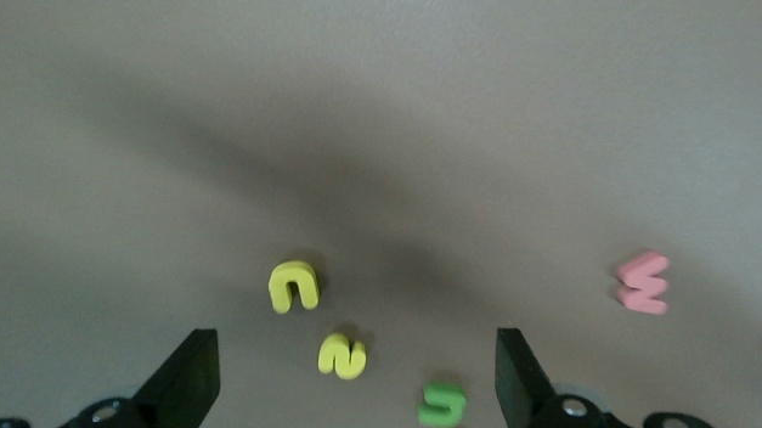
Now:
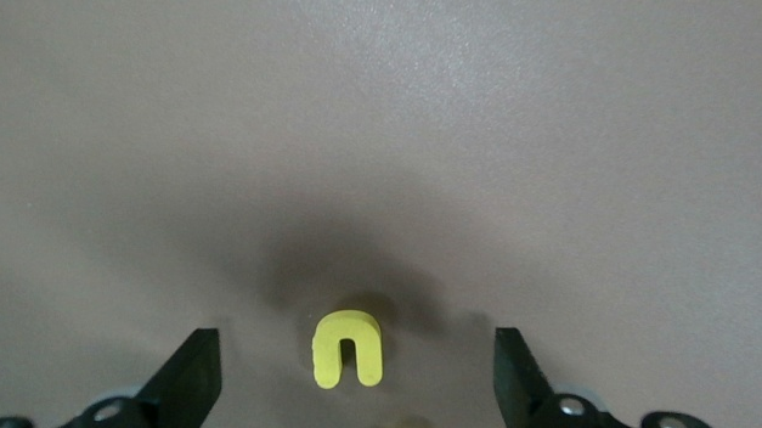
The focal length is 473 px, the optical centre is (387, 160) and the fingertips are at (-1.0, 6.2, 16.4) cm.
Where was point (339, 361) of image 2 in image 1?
[288, 295]
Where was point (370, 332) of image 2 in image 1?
[308, 277]
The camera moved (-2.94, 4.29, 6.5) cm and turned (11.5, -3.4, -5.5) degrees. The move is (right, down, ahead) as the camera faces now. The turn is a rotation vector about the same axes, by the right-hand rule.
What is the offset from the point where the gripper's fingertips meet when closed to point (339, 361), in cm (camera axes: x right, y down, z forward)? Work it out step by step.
Same point in image 1: (288, 295)
Lens distortion: small
Corrected for the turn = (288, 295) rotated by (-11.5, 3.4, 5.5) degrees = (292, 393)
Shift in x = 292 - 339 = -47 px
Pixels from centre = 292 - 387 = -95 px
Depth = (focal length * move right - pixels from centre * move ahead) / shift = (473 * (-2.94) - (-95) * 6.5) / (-47) = (-1390.62 - (-617.5)) / (-47) = -773.12 / (-47) = 16.4 cm
Right of the camera = (x - centre x) * depth / focal length = (339 - 387) * 16.4 / 473 = -1.7 cm
Down from the camera = (y - centre y) * depth / focal length = (361 - 160) * 16.4 / 473 = 7.0 cm
Offset = (right, down, depth) - fingertips = (-1.7, 7.0, 16.4) - (-1.0, 6.2, 16.4) = (-0.7, 0.8, 0.0) cm
Between the fingers? yes
